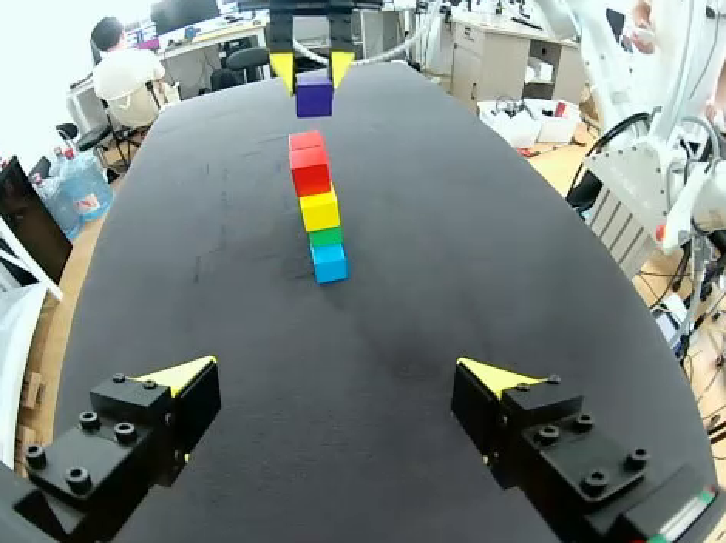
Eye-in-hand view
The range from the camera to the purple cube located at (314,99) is 24 cm.
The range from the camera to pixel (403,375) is 26 cm.
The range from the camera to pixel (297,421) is 24 cm.
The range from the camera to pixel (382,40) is 241 cm.
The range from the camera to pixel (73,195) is 137 cm.
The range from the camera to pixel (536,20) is 188 cm.
